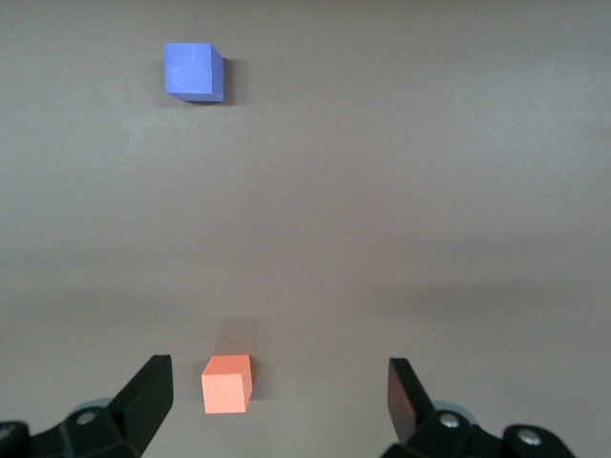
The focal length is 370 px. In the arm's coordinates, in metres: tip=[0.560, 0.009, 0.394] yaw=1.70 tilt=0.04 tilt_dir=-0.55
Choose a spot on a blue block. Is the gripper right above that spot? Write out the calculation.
Blue block: at (194, 64)
Going straight down, the gripper lands at: (305, 230)
Offset right in the picture ≈ -0.132 m
Offset up in the picture ≈ 0.221 m
Picture right, in the arm's axes = (cos(yaw), sin(yaw)) = (cos(1.70), sin(1.70)) = (-0.129, 0.992)
Picture up, in the arm's axes = (-sin(yaw), cos(yaw)) = (-0.992, -0.129)
Move = offset right × picture right + offset up × picture up = -0.132 × (-0.129, 0.992) + 0.221 × (-0.992, -0.129) = (-0.202, -0.159) m
Target = tip + move = (0.560, 0.009) + (-0.202, -0.159) = (0.358, -0.150) m
Distance to move = √((-0.202)² + (-0.159)²) = 0.257 m
Lined up (within 0.02 m)? 0.257 ≥ 0.02, so no
